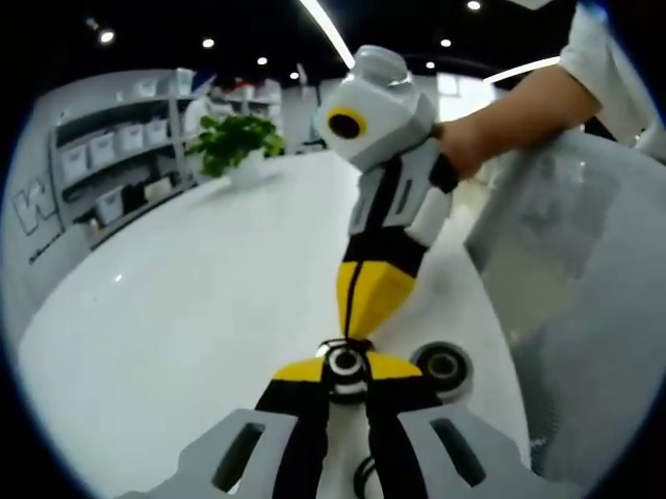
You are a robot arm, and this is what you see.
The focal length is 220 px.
From where the picture was taken, the small metal wheel near (346,363) is about 121 millimetres away.
Of pixel (169,176) and pixel (385,267), the one farther from the camera is pixel (169,176).
When pixel (178,403) and pixel (444,117) are compared by camera distance, the farther is pixel (444,117).
Pixel (392,323) has a depth from the camera of 168 millimetres.
The estimated depth of pixel (233,349) from the camera is 155 millimetres.
The distance between the lens and pixel (157,238) is 413 millimetres.
The vector from the small metal wheel near (346,363) to pixel (169,176) has a length of 3057 millimetres.
